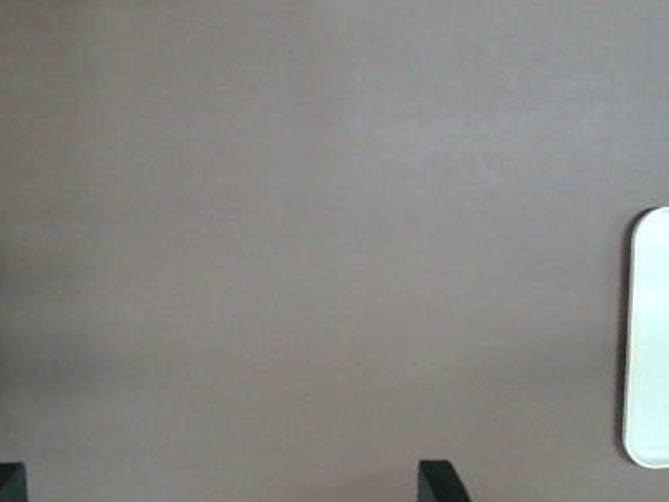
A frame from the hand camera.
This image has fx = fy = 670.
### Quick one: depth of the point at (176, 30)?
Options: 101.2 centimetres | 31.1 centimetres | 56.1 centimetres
56.1 centimetres

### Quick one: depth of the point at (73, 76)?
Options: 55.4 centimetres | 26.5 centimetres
55.4 centimetres

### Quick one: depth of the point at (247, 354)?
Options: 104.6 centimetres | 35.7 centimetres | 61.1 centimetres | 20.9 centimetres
61.1 centimetres

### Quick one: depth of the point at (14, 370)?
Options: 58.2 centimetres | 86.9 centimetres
58.2 centimetres

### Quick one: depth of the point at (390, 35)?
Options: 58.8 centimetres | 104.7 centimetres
58.8 centimetres

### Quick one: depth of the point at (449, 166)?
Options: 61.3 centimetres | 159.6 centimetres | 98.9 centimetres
61.3 centimetres

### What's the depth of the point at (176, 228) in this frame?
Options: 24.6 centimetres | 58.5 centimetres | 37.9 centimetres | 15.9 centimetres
58.5 centimetres

